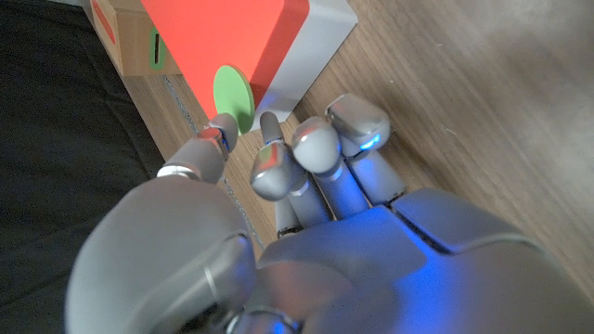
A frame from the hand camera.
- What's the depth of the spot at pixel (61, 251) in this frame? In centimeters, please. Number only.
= 45.6
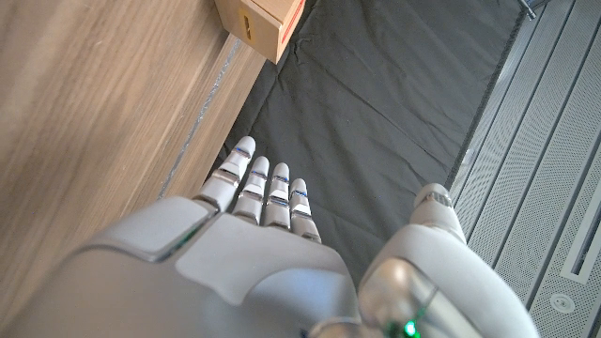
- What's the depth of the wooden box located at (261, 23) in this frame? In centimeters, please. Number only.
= 24.2
